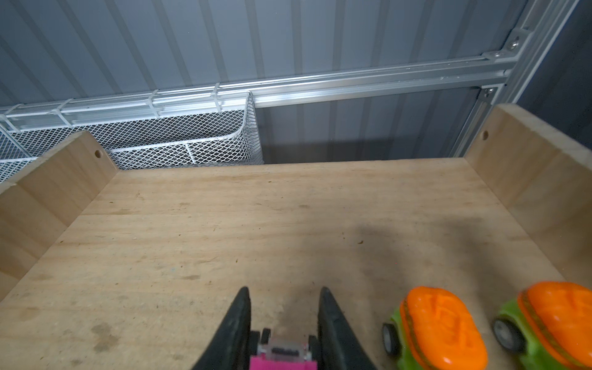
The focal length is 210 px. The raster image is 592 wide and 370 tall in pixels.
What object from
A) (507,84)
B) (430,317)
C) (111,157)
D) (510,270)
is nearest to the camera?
(430,317)

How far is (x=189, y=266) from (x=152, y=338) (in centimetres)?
4.2

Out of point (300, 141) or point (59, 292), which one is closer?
point (59, 292)

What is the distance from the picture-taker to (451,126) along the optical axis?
37.9 centimetres

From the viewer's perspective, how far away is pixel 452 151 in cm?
41.0

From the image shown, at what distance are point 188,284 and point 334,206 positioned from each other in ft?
0.401

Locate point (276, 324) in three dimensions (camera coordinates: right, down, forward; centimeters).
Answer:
(-0.5, 7.9, 12.1)

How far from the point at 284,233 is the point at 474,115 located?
1.316 ft

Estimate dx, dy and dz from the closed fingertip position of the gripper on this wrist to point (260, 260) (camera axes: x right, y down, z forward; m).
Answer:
(-0.017, 0.004, 0.055)

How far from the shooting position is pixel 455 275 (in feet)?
0.425

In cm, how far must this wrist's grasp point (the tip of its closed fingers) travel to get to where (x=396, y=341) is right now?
6.0

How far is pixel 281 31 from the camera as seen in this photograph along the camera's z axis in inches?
10.95

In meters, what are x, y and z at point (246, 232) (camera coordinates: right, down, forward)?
(-0.031, 0.039, 0.167)

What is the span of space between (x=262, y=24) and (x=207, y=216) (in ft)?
0.790

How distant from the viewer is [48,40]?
277mm

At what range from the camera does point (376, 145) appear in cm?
40.0

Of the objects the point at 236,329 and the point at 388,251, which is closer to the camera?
the point at 236,329

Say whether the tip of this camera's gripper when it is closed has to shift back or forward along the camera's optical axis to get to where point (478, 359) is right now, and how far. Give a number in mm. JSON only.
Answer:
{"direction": "back", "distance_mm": 17}

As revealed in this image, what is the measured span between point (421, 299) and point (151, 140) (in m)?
0.391

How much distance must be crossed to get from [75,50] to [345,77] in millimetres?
378

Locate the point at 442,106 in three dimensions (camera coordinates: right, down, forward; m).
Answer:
(0.268, -0.116, 0.353)

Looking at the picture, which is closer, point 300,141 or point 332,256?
point 332,256

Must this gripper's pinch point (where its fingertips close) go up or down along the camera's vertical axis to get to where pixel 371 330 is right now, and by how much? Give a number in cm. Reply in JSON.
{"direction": "down", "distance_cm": 2.8}

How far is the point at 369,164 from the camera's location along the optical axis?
0.207 meters

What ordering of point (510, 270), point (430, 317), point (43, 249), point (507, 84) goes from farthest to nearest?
point (507, 84) > point (43, 249) > point (510, 270) > point (430, 317)

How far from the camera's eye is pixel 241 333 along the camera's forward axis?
67 millimetres

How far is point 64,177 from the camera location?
188mm
